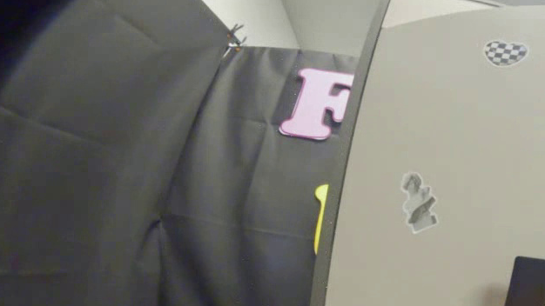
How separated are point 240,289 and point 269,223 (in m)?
0.283

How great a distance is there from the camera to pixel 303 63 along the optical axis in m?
1.226

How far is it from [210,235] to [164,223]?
198mm

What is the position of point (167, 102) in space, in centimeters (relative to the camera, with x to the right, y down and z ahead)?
(-42.7, -23.8, 103.6)

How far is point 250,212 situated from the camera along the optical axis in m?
0.977

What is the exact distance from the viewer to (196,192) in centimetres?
102.2

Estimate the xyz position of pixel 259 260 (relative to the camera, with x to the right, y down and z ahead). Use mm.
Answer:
(-65, 408, 902)

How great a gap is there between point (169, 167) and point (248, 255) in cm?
48.0

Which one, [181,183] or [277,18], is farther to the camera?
[277,18]

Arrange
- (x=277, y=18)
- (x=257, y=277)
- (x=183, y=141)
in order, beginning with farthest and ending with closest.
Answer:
1. (x=277, y=18)
2. (x=183, y=141)
3. (x=257, y=277)

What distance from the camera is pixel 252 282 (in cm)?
87.4

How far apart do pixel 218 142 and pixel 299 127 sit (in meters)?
0.324

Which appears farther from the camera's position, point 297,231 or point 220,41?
point 220,41

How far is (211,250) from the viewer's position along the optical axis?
3.056 feet

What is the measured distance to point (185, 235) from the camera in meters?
0.958

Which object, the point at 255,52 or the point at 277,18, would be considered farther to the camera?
the point at 277,18

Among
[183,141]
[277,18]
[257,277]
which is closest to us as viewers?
[257,277]

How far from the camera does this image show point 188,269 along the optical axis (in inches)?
35.81

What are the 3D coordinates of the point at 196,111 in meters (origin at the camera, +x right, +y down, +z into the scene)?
(-0.338, -0.208, 1.170)

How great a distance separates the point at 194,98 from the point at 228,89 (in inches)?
6.13

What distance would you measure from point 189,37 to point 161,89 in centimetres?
30.0

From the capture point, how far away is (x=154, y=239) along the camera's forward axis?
36.44 inches

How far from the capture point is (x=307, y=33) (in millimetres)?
2740
